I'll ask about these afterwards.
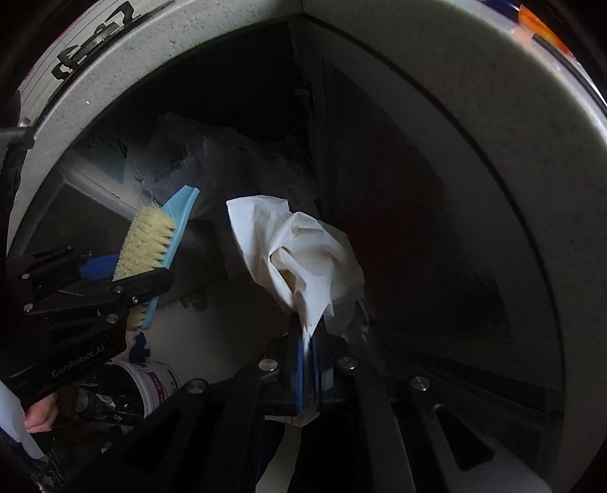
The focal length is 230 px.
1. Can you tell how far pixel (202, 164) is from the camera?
323 millimetres
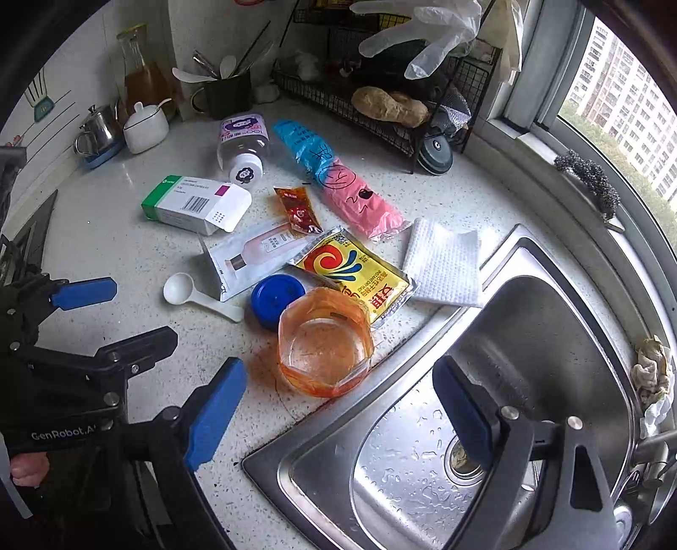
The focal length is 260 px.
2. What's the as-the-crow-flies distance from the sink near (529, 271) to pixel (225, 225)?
350 millimetres
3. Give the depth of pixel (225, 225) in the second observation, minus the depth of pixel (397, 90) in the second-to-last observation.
123 millimetres
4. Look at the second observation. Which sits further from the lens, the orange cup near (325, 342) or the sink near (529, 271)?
The sink
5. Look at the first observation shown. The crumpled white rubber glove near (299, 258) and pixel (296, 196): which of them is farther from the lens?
Pixel (296, 196)
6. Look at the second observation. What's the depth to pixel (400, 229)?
247 millimetres
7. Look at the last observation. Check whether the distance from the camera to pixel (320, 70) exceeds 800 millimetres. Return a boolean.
False
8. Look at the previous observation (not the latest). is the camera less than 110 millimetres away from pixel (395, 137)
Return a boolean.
False
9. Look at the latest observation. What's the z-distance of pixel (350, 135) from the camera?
347 millimetres
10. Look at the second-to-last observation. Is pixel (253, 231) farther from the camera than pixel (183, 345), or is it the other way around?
Pixel (183, 345)
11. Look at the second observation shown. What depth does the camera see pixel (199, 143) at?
328 millimetres
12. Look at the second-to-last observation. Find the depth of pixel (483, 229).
101 millimetres
